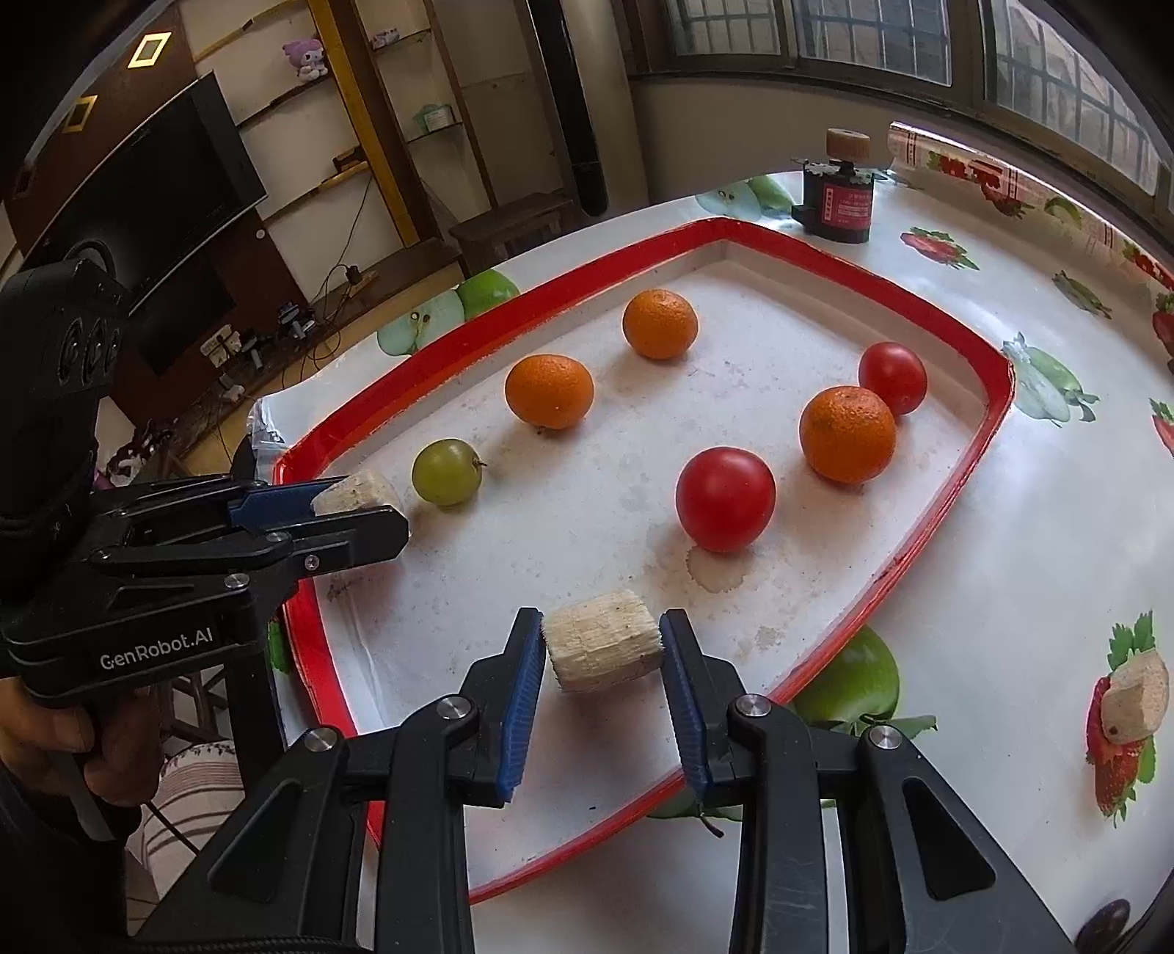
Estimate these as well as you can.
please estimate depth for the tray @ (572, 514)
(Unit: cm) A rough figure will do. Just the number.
17
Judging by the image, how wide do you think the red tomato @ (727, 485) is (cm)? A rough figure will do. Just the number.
3
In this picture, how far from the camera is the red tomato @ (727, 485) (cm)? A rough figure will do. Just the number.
13
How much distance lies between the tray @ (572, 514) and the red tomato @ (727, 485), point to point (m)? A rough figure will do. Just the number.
0.06
